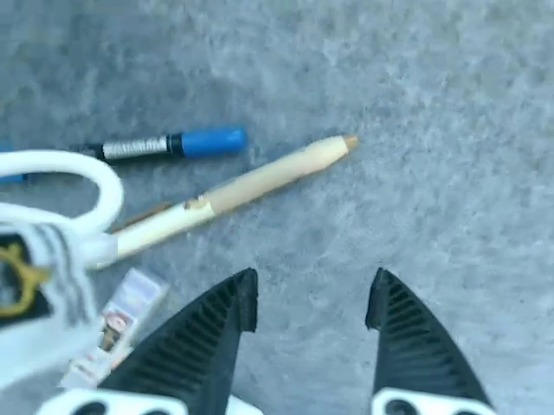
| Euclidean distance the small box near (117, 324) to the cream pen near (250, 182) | 8.6 centimeters |
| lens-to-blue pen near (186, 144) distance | 16.6 centimeters |
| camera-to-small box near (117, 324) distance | 17.3 centimeters |
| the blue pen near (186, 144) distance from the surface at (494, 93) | 12.9 centimeters |
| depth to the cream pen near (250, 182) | 17.1 centimeters |
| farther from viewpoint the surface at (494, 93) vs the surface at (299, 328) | the surface at (299, 328) |
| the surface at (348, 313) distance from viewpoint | 18.2 centimeters |
